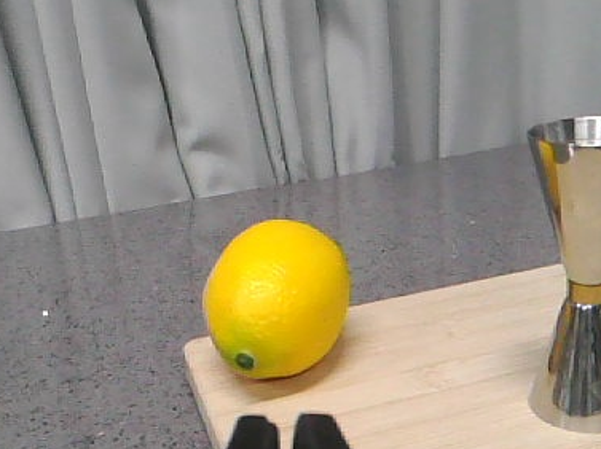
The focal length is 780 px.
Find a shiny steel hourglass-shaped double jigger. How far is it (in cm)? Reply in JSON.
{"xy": [595, 160], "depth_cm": 26.7}
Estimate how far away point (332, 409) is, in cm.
33.5
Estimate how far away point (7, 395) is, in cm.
41.0
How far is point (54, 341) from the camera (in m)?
0.466
